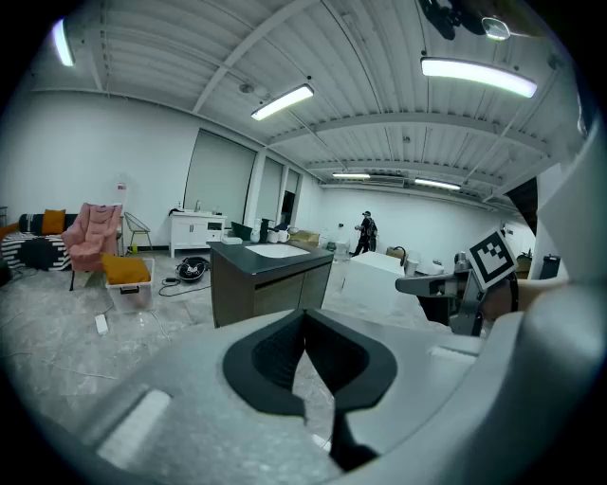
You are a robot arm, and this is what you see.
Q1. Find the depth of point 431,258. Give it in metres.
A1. about 3.7 meters

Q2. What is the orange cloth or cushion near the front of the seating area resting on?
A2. It is resting on top of a clear plastic bin on the floor.

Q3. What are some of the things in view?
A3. Armchair, cushions, plastic bin, cabinets, ceiling lights, a person, gripper jaws

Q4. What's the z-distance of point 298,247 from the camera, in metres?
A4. about 1.1 meters

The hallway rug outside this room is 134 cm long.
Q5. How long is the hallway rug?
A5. 134 cm

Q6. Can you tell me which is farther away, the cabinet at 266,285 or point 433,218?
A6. point 433,218

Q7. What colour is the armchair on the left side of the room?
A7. The armchair is pink.

